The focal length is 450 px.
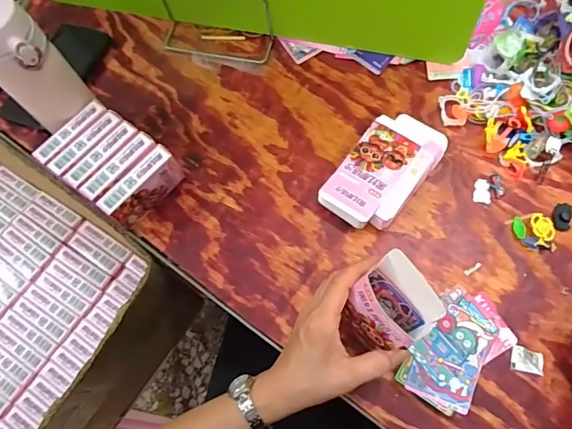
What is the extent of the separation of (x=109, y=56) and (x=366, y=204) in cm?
42.0

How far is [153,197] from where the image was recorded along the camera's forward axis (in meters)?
0.532

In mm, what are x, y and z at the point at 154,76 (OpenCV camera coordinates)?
(-179, -190, 627)

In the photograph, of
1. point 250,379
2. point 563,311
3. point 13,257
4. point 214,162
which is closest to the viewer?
point 250,379

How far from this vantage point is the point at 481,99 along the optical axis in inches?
21.50

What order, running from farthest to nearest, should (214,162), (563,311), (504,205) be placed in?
(214,162), (504,205), (563,311)

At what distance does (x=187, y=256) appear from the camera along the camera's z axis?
1.756ft

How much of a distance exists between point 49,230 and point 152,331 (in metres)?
0.235

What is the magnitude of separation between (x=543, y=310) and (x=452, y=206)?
0.148 m

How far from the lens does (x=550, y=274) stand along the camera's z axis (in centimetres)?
48.0

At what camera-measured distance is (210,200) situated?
55.1cm

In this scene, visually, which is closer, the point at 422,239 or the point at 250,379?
the point at 250,379

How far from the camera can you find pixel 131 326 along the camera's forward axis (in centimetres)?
52.0

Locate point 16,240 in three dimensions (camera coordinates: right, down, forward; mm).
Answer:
(-392, 37, 692)

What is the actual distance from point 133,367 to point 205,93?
365mm

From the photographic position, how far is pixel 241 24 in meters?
0.675

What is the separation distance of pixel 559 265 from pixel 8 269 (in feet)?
2.400

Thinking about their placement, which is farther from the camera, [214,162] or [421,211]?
[214,162]

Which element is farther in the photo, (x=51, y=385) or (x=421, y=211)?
(x=51, y=385)

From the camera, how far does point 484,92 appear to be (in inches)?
21.45

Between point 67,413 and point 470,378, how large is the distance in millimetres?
417

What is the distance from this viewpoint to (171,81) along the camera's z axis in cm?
62.1

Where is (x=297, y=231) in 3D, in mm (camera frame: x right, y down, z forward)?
(14, 19, 529)
